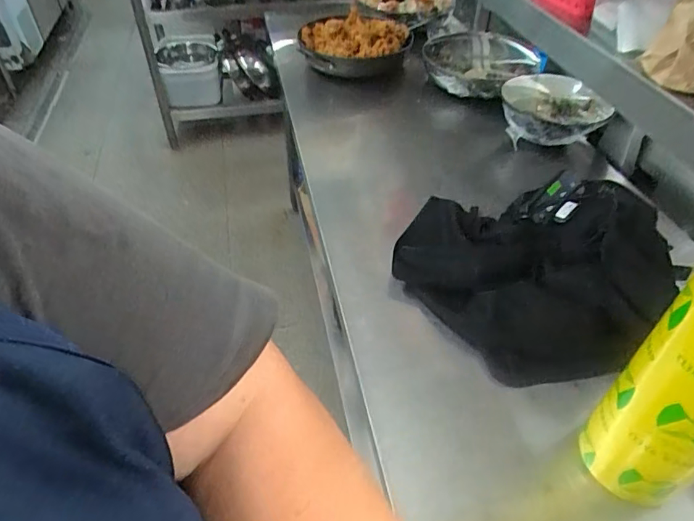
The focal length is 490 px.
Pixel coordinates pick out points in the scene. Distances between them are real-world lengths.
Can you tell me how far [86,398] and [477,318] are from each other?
55.5cm

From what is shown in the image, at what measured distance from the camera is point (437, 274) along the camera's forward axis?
0.706m

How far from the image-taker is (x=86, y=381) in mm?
157

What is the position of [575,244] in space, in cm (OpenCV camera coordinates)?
(31.1, -2.2, 66.5)

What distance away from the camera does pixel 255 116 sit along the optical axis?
230.5 centimetres

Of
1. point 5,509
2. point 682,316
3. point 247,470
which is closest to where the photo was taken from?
point 5,509

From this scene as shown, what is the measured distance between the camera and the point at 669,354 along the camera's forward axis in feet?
1.326

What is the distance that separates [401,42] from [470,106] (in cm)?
31.0

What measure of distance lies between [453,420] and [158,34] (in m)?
2.323

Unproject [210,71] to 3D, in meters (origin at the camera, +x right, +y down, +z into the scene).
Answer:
(-0.646, -0.893, 2.317)

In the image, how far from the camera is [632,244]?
1.996 ft

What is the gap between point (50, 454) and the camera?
14.5cm

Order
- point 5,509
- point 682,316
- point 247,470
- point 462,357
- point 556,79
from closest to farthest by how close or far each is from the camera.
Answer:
1. point 5,509
2. point 247,470
3. point 682,316
4. point 462,357
5. point 556,79

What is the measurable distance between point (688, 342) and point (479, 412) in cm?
25.9

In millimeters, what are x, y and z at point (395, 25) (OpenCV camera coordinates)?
(119, -573, 1199)

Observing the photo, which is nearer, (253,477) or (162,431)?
(162,431)

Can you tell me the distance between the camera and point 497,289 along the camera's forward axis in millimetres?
652

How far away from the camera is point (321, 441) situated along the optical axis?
0.250 metres

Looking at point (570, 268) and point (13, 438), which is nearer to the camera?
point (13, 438)

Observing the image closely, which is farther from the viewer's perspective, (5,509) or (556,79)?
(556,79)

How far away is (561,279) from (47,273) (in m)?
0.611

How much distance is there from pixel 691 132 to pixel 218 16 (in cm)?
193.4

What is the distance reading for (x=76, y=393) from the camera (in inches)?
6.02
